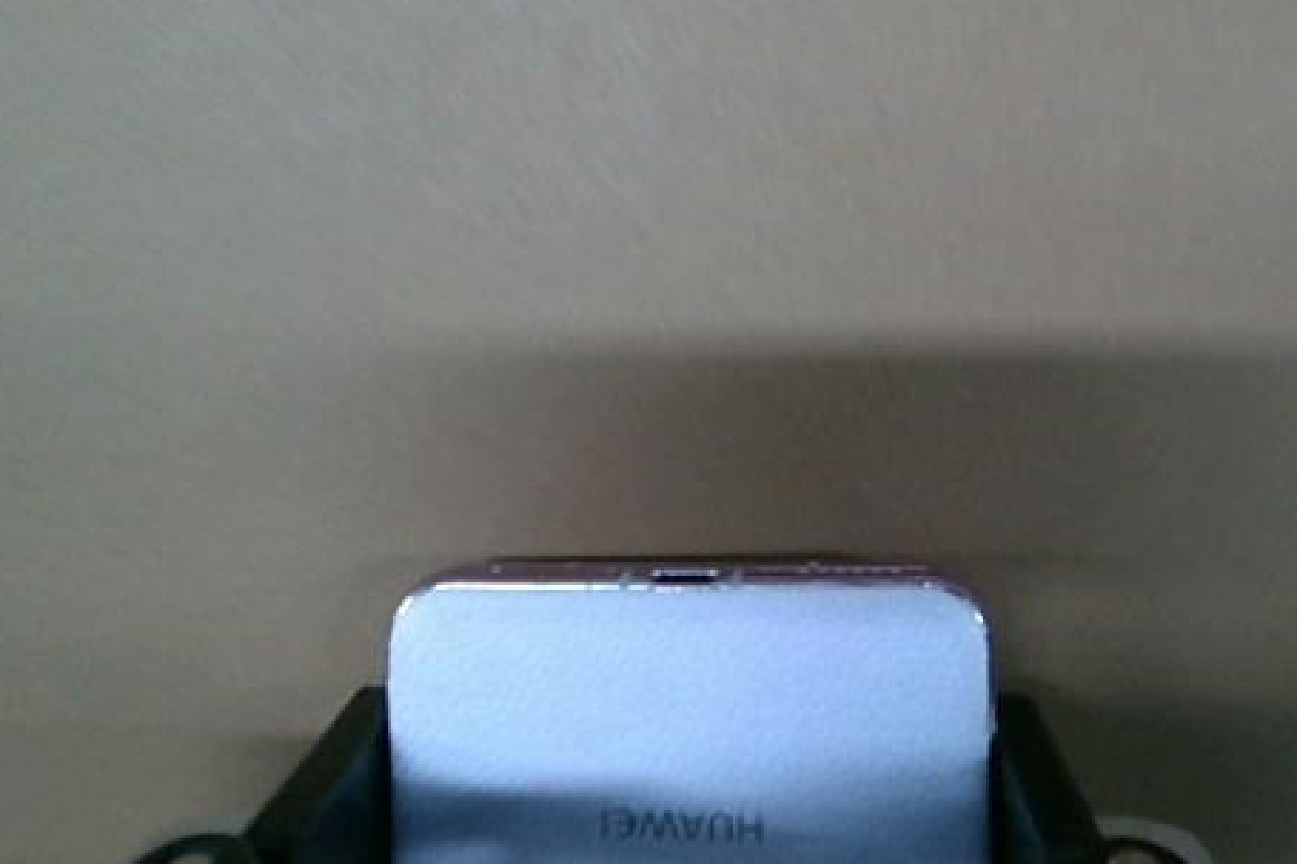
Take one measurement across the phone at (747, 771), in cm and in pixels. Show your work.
Physical size ≈ 7.0 cm
Edges: (394, 771), (987, 771)
Size in pixels = 987 − 394 = 593 px
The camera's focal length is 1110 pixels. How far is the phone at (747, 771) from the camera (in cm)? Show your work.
Depth = focal length × physical size / size in pixels = 1110 × 7.0 / 593 = 13.1 cm
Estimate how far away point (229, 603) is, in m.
0.155
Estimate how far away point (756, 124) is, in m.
0.150
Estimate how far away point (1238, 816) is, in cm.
15.9
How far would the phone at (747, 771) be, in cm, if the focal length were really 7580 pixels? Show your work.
Depth = focal length × physical size / size in pixels = 7580 × 7.0 / 593 = 89.5 cm
